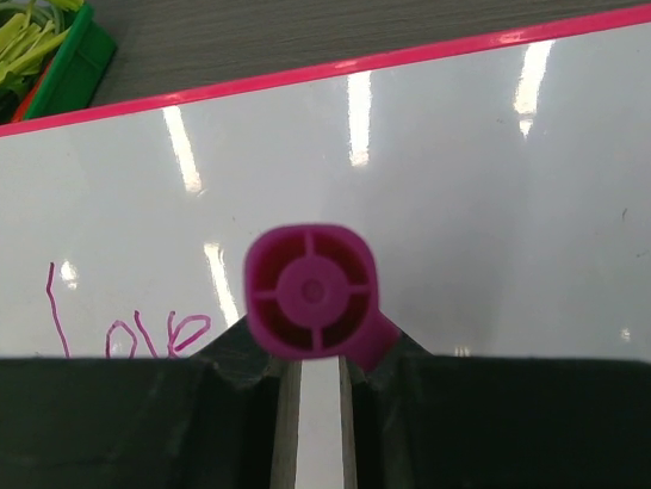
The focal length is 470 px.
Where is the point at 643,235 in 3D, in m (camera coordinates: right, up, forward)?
(0.113, 0.003, 0.163)

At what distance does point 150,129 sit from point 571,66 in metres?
0.175

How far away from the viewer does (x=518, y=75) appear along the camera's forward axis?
0.537 feet

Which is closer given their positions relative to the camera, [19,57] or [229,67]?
[229,67]

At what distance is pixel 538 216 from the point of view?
0.562ft

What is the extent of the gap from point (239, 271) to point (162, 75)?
0.406 m

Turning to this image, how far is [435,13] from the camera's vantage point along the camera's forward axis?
1.307ft

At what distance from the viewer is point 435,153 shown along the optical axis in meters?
0.178

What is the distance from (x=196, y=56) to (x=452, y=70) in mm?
423

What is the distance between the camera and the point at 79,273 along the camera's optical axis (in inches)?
9.57

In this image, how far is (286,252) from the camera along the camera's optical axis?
66mm

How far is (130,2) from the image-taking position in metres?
0.614

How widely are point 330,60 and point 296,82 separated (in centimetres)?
26.6

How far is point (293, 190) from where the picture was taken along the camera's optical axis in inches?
7.80

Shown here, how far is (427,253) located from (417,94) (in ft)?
0.202

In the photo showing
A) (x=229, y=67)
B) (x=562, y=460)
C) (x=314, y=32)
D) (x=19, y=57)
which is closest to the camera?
(x=562, y=460)

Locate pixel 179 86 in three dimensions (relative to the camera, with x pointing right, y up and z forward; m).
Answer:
(-0.162, 0.175, 0.511)

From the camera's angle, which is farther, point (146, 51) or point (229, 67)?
point (146, 51)

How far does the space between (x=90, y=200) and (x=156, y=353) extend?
0.083 meters

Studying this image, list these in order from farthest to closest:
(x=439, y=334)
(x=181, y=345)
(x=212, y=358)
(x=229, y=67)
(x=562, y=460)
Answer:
(x=229, y=67) > (x=181, y=345) > (x=439, y=334) > (x=212, y=358) > (x=562, y=460)

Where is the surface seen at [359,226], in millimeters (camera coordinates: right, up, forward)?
(14, 8, 192)

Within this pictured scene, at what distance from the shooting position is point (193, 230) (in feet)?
0.712

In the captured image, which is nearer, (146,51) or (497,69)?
(497,69)
